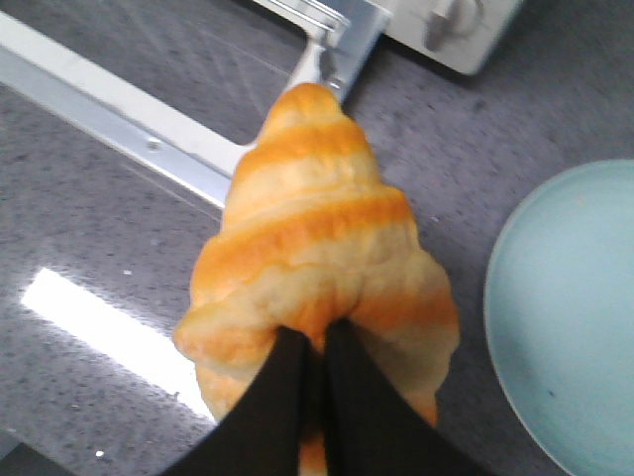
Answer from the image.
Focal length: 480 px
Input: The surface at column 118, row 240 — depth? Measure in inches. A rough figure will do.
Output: 13
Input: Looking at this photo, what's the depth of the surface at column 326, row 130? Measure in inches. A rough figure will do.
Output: 5
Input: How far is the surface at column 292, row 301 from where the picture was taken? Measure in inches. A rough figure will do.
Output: 4
